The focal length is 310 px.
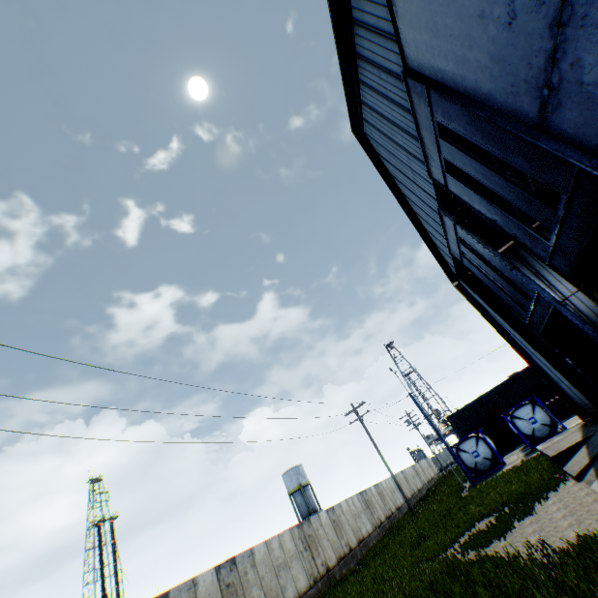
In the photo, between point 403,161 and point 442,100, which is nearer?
point 442,100

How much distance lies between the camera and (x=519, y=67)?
5.68 meters

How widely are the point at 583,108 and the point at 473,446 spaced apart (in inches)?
1085

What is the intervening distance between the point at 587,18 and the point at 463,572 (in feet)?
40.9

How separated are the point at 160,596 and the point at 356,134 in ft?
72.7

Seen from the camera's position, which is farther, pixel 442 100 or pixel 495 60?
pixel 442 100

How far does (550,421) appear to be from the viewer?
2379 centimetres

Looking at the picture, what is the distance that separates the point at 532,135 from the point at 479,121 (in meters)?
1.51

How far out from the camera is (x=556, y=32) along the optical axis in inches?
185

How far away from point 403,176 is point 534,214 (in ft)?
28.9

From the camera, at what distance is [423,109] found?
9308 mm

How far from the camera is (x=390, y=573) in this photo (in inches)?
479

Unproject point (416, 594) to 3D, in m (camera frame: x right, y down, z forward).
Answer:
(3.48, 8.70, 8.96)

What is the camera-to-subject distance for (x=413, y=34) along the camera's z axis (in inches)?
298

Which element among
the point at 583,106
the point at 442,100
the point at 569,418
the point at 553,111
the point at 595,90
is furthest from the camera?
the point at 569,418

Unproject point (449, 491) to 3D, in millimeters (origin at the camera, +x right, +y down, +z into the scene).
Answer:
(13667, 17383, 27626)

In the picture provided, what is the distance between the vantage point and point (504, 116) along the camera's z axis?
6.80 meters

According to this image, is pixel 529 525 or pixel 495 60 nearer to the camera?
pixel 495 60

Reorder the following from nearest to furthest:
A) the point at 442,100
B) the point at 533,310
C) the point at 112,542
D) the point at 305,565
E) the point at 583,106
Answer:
the point at 583,106
the point at 442,100
the point at 533,310
the point at 305,565
the point at 112,542

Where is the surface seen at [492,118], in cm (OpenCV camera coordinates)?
(434, -405, 694)

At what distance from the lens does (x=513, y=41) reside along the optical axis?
5.42 m

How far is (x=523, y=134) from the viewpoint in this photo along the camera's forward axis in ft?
21.2

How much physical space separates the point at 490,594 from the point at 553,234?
27.7ft
